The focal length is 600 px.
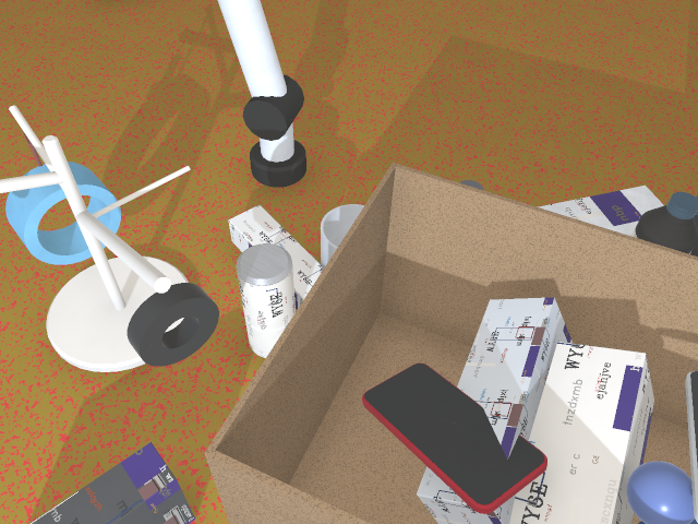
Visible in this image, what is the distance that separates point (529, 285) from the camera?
0.56m

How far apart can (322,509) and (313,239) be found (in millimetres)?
472

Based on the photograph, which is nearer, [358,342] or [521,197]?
[358,342]

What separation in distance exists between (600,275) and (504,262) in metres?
0.08

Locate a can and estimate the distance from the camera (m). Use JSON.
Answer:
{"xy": [266, 294], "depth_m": 0.566}

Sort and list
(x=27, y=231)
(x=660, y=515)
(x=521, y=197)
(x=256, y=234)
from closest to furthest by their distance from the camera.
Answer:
(x=660, y=515) < (x=27, y=231) < (x=256, y=234) < (x=521, y=197)

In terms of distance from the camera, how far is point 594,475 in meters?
0.41

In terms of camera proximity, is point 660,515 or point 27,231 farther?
point 27,231

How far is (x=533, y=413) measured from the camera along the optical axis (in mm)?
460

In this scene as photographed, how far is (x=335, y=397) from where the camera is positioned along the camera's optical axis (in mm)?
622

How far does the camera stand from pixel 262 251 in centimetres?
57.8

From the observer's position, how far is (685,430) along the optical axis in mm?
607

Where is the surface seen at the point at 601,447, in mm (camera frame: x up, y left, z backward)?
(-130, -178, -419)

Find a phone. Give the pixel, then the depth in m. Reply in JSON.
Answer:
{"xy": [453, 437], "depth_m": 0.439}

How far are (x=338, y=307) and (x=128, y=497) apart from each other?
22.0 centimetres

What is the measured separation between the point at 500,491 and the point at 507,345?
0.444ft

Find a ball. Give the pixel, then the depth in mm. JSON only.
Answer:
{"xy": [661, 493], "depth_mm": 373}

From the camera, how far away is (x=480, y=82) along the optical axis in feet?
3.39

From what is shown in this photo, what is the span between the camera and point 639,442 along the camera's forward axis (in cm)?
45.0

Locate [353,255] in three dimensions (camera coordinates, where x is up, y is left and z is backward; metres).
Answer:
(0.005, -0.004, -0.503)
